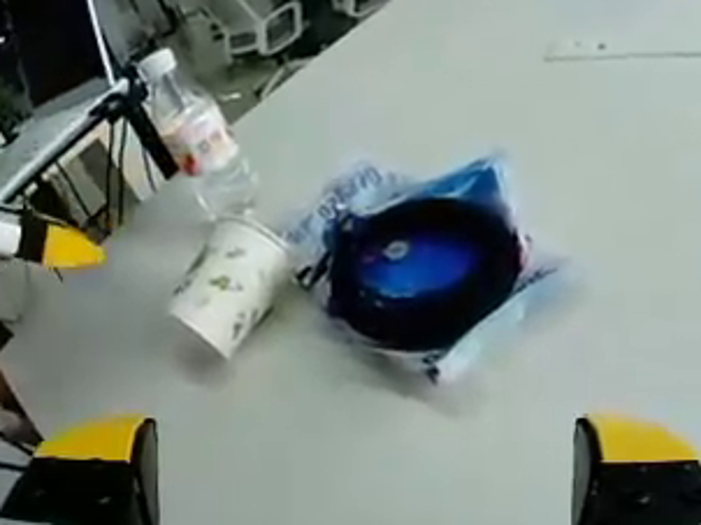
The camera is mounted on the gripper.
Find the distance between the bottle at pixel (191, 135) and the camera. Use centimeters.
approximately 38.7 cm

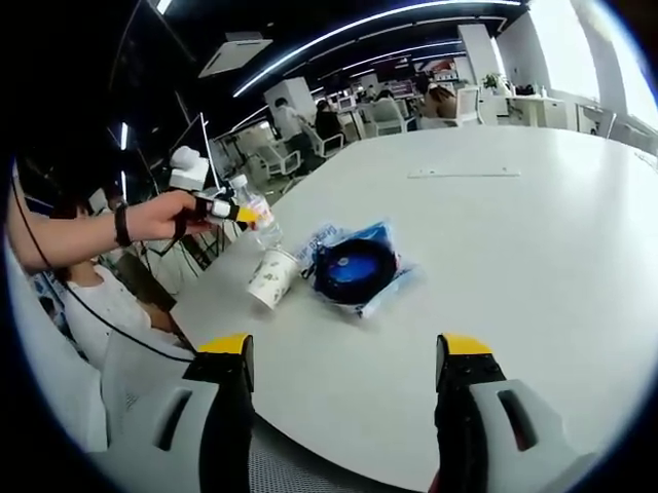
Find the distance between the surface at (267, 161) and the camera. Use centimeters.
approximately 310.2 cm

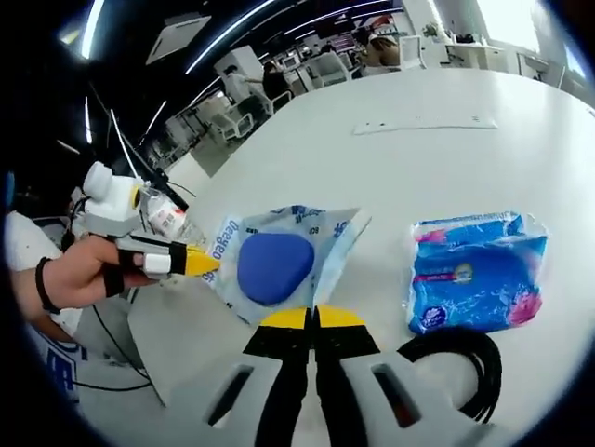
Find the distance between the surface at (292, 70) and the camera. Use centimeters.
approximately 269.3 cm

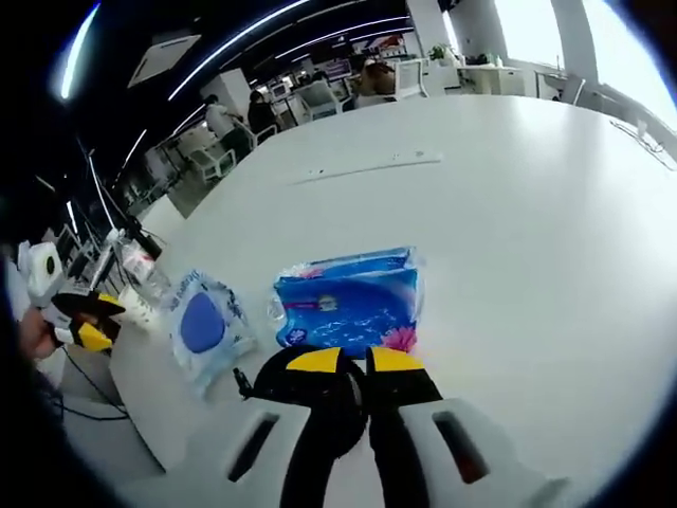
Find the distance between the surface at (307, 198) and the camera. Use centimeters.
approximately 37.8 cm

